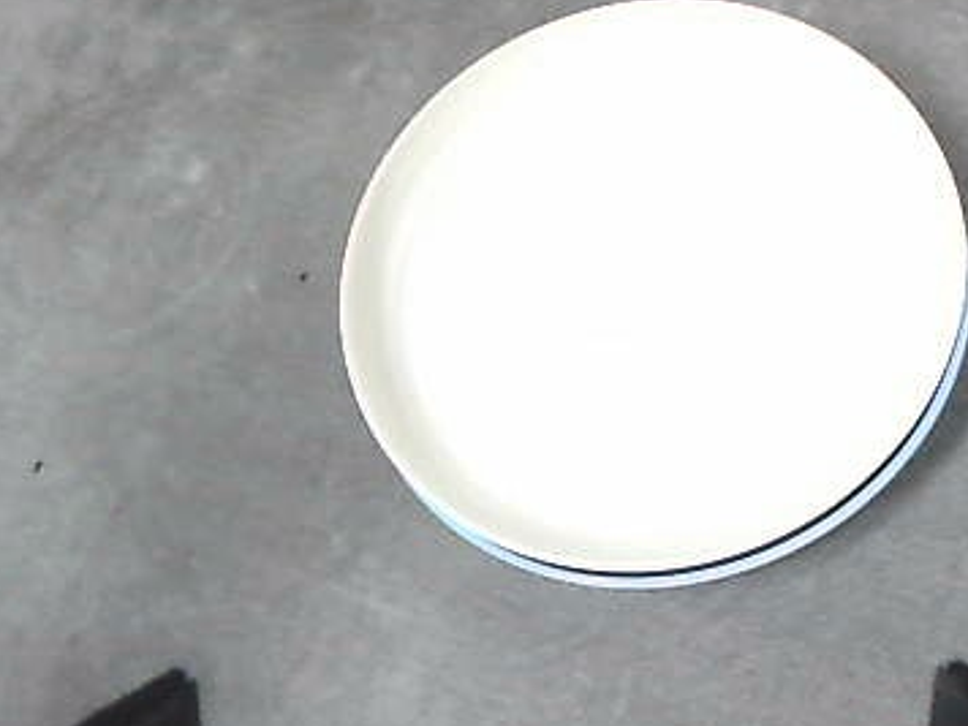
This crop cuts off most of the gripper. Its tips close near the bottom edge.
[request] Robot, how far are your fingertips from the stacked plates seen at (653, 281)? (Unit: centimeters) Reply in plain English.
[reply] roughly 31.3 centimeters
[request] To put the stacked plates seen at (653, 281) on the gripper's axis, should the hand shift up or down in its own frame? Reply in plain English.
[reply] The gripper should go down.
